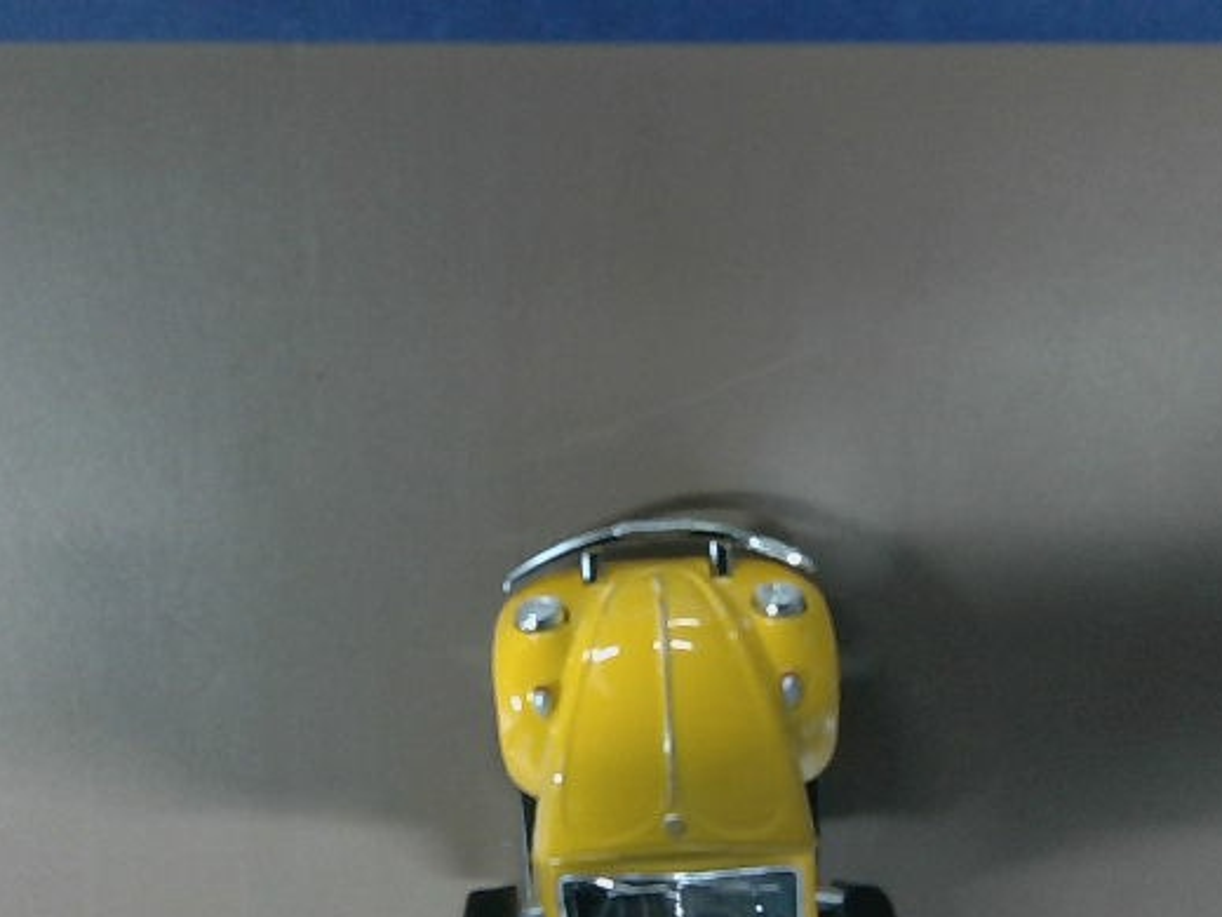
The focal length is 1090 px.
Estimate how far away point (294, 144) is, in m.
0.154
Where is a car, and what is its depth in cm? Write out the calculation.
Location: (670, 777)
Opposite edges: (527, 824), (816, 824)
Size in the image = 816 − 527 = 289 px
True size ≈ 3.6 cm
Distance = focal length × true size / size in the image = 1090 × 3.6 / 289 = 13.6 cm
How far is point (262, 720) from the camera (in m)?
0.175
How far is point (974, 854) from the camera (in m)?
0.178
